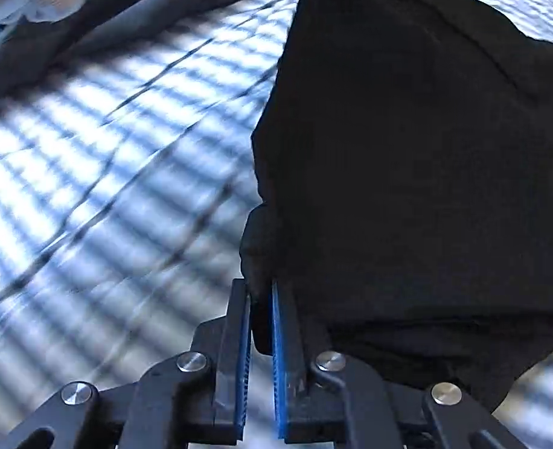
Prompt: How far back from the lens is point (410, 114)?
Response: About 188 millimeters

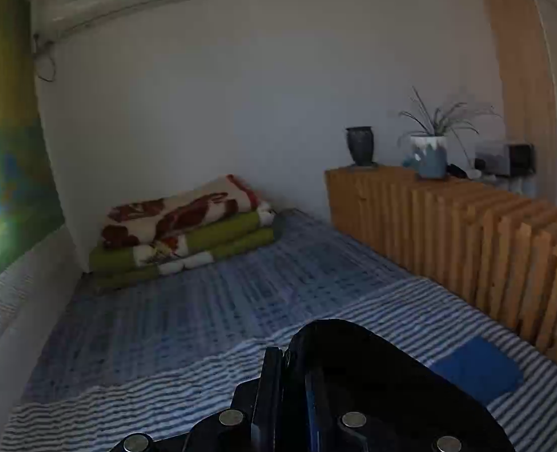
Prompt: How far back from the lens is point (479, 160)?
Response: About 1909 millimeters

